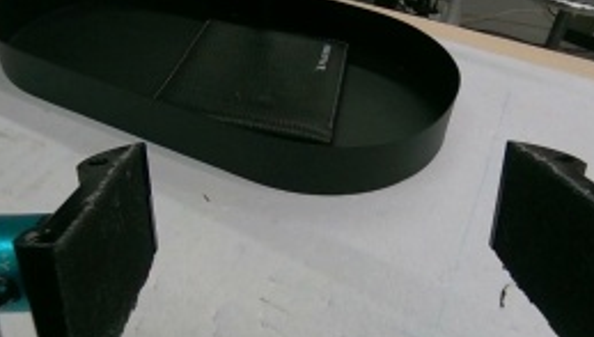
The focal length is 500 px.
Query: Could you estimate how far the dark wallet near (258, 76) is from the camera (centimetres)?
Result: About 29.0 centimetres
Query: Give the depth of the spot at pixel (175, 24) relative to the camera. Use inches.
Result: About 14.5 inches
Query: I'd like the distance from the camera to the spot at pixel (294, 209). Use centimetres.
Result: About 23.2 centimetres
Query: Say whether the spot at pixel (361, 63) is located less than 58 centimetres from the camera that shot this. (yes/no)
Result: Yes
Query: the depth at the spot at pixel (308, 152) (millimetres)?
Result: About 225 millimetres
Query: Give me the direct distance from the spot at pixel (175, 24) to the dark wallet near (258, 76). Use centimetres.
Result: About 11.6 centimetres
